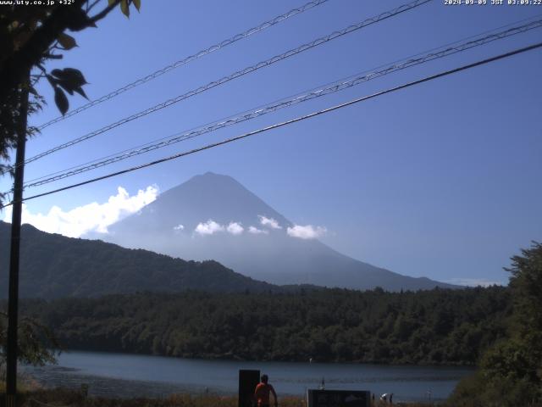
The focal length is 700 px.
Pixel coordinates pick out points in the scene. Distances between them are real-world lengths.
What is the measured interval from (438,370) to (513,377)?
154ft

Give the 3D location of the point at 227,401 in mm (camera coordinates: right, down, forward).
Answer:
(-1249, 5662, 19922)

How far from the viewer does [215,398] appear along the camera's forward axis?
2053 cm

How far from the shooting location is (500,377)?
107 ft

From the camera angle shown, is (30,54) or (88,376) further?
(88,376)

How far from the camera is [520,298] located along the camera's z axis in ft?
108

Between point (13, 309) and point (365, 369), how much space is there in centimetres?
6493

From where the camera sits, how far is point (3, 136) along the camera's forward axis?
4406 millimetres

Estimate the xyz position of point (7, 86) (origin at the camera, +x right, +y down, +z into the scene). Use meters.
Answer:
(-1.06, -0.47, 2.79)

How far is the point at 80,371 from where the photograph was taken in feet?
204

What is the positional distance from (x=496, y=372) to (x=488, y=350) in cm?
155

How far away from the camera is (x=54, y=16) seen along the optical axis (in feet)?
9.41

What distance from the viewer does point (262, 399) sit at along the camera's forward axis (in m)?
13.6

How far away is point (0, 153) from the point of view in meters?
4.77

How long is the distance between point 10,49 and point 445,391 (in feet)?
177

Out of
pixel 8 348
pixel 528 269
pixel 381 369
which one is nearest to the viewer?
pixel 8 348

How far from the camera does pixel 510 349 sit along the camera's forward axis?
1292 inches

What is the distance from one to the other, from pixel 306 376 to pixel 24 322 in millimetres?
41355

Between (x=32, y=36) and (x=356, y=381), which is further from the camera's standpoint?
(x=356, y=381)

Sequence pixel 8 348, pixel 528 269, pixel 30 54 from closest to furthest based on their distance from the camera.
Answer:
pixel 30 54, pixel 8 348, pixel 528 269

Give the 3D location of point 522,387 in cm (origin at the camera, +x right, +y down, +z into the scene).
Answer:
(1071, 782, 2967)

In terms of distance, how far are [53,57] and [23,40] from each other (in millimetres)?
151

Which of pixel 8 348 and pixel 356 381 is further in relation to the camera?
pixel 356 381
